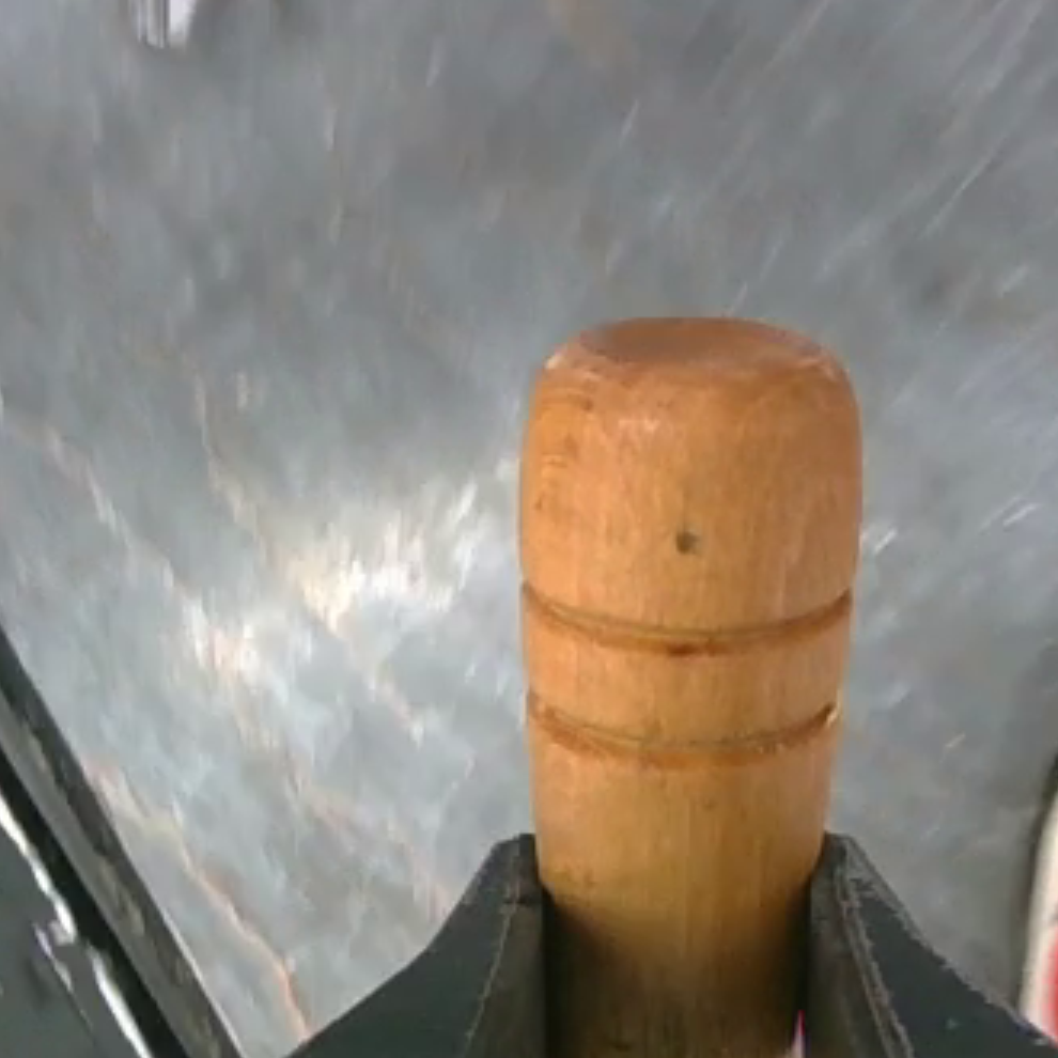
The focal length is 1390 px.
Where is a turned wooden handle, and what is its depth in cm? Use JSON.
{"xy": [694, 411], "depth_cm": 10.5}
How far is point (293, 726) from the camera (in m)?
0.306
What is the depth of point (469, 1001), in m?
0.097
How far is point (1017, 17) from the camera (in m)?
0.274
